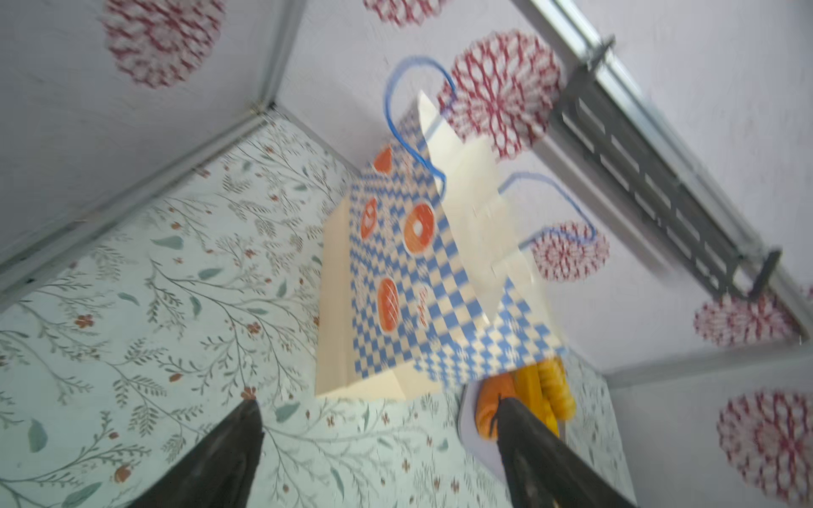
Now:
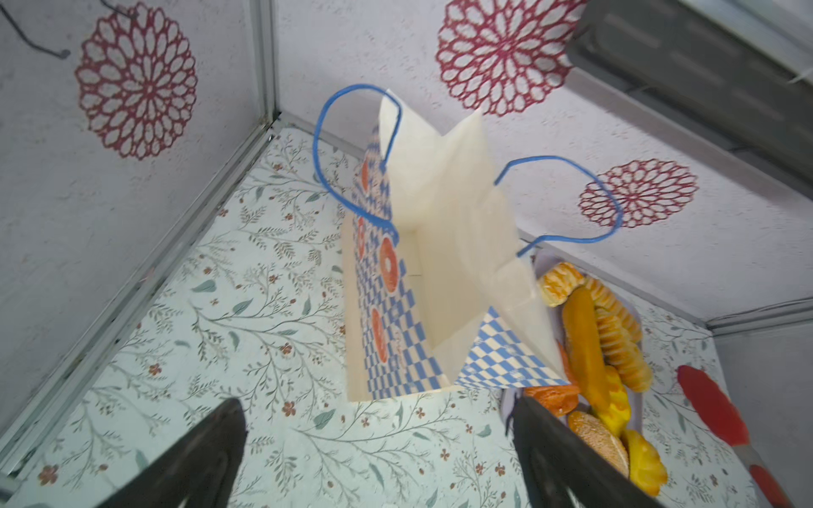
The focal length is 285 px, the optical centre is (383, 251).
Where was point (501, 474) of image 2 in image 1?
[455, 491]
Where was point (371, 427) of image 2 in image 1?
[336, 428]
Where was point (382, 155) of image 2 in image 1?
[423, 135]
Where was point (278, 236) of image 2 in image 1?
[260, 212]
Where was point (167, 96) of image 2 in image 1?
[187, 34]
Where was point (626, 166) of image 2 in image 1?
[564, 224]
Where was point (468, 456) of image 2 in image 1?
[428, 469]
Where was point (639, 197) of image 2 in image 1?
[569, 255]
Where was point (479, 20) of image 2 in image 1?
[479, 78]
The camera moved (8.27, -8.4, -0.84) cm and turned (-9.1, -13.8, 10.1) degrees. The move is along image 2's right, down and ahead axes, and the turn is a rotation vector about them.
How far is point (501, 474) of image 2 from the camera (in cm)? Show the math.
Same point in image 1: (455, 491)
Lens distortion: small, but non-square pixels can throw off triangulation
Estimated depth ≈ 43.1 cm
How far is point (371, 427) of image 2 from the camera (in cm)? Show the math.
Same point in image 1: (336, 428)
Lens distortion: small, but non-square pixels can throw off triangulation
Estimated depth ≈ 41.0 cm
